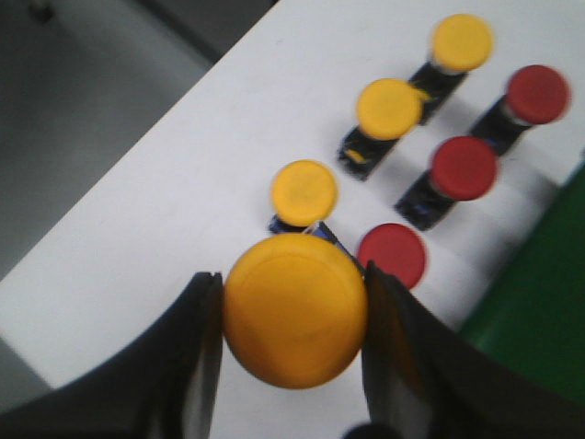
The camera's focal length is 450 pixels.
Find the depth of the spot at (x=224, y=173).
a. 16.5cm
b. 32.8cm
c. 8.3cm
b.
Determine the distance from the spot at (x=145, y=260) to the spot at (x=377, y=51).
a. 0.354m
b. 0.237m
b.
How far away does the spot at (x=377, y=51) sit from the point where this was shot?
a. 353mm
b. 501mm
a.
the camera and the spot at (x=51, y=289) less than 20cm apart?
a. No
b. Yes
a.
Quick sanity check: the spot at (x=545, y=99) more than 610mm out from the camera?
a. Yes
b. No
b.
